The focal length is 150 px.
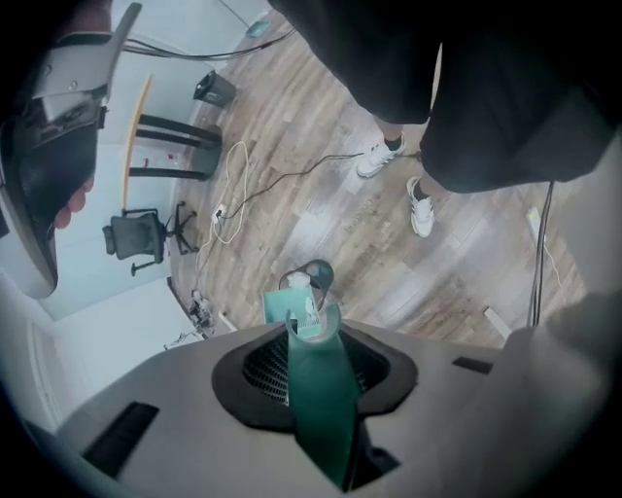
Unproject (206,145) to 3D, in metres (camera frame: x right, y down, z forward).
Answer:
(-1.040, -1.025, 1.084)

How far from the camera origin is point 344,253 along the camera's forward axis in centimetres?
82.1

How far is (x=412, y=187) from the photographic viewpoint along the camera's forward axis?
58.2 cm

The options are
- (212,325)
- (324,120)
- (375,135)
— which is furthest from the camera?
(212,325)

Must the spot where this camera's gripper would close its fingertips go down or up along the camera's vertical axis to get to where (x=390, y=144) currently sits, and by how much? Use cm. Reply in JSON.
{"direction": "up", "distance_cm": 52.0}

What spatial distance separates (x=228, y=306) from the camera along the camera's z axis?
140.9 centimetres

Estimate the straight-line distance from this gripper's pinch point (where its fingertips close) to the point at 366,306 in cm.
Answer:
84.5

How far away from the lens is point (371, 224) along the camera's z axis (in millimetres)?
734

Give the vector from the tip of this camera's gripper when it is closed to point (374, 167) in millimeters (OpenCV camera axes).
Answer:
(301, -455, 529)

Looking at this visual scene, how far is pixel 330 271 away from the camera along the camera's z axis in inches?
32.93

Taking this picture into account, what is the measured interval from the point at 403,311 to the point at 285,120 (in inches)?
56.07

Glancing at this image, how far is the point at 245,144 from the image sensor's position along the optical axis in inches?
36.70

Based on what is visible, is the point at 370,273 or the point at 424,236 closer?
the point at 424,236

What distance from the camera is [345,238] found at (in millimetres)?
802

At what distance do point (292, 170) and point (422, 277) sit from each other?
3.199 feet

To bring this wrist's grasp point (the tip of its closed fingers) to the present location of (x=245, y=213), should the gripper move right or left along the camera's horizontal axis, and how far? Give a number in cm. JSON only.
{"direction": "left", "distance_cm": 51.2}

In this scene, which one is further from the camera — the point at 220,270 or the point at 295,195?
the point at 220,270

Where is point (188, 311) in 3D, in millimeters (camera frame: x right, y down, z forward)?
(-2217, 1123, 2050)

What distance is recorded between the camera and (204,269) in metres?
1.463

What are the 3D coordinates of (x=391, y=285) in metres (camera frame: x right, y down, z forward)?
(0.443, 0.204, 0.753)

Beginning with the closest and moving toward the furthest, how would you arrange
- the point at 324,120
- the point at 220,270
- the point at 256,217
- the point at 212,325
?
the point at 324,120 → the point at 256,217 → the point at 220,270 → the point at 212,325

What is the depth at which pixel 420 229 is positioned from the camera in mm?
616

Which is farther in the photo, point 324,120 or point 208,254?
point 208,254

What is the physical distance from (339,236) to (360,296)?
0.376 m

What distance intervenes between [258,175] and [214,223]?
668 mm

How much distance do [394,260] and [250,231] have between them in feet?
3.215

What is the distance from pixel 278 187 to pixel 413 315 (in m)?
1.155
